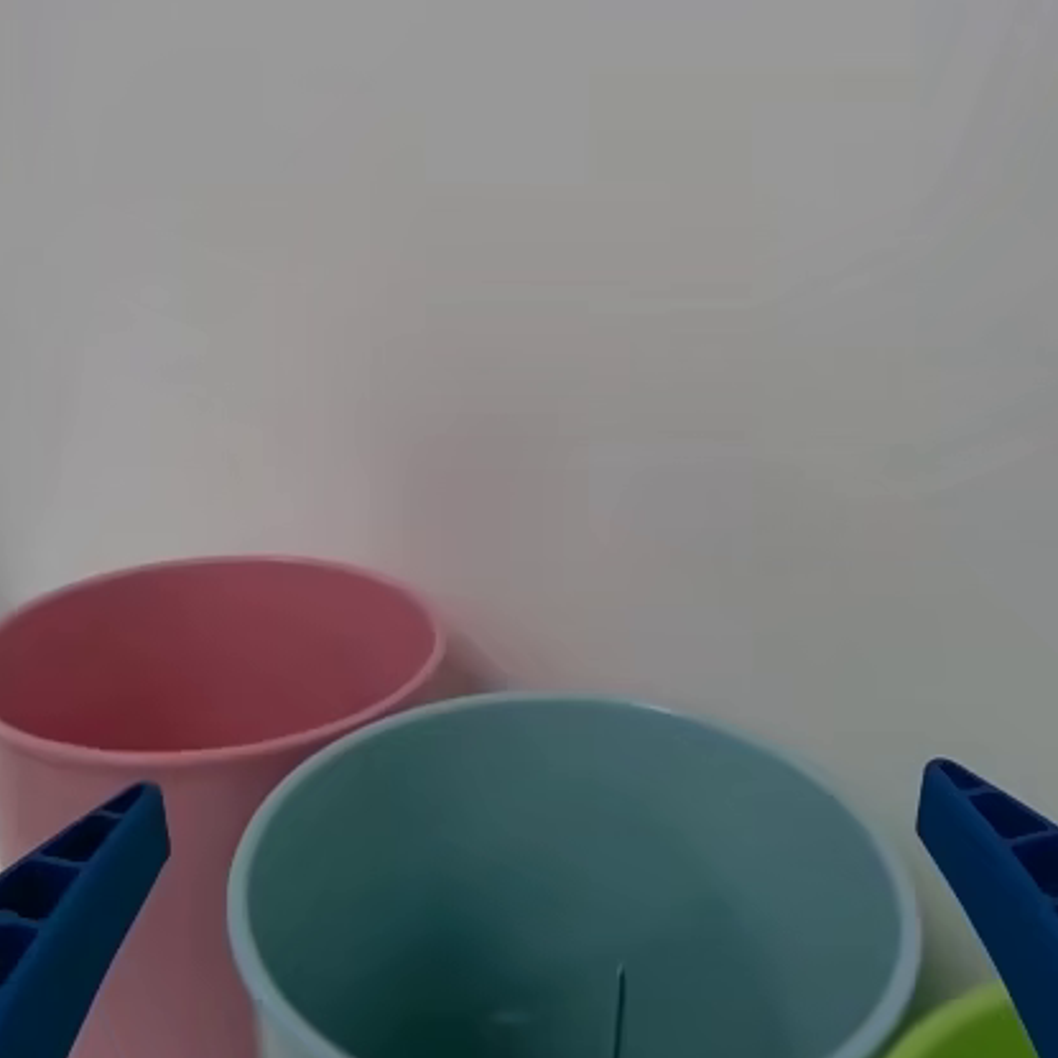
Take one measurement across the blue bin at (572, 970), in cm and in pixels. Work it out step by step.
Physical span: about 13.6 cm
Edges: (256, 1010), (908, 1010)
Apparent span = 908 - 256 = 652 px
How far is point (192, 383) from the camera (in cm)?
52.2
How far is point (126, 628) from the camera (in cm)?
42.2
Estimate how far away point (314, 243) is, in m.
0.428
